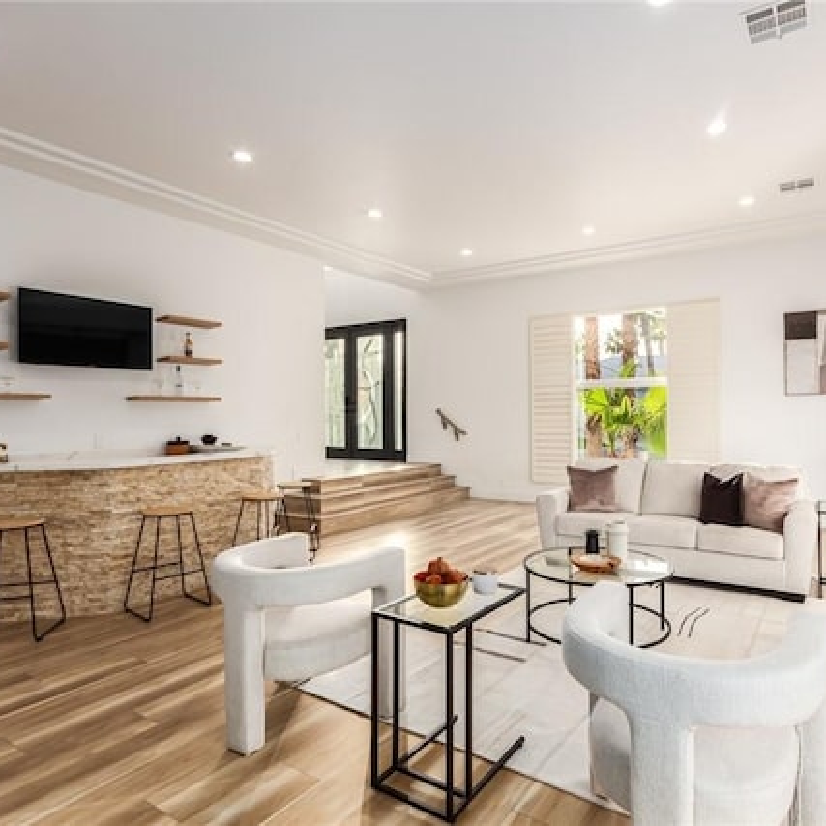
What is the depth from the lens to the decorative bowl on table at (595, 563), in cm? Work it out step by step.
Edges: (570, 562), (620, 565)
Actual span across the line of sight ≈ 27.1 cm
Span in the image = √((620 - 570)² + (565 - 562)²) = 50 px
Focal length ≈ 590 px
Distance from the camera = focal length × actual span / span in the image = 590 × 27.1 / 50 = 319.8 cm
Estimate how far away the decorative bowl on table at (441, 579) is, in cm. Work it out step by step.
Edges: (415, 572), (459, 601)
Actual span across the line of sight ≈ 18.6 cm
Span in the image = √((459 - 415)² + (601 - 572)²) = 53 px
Distance from the camera = focal length × actual span / span in the image = 590 × 18.6 / 53 = 207.1 cm
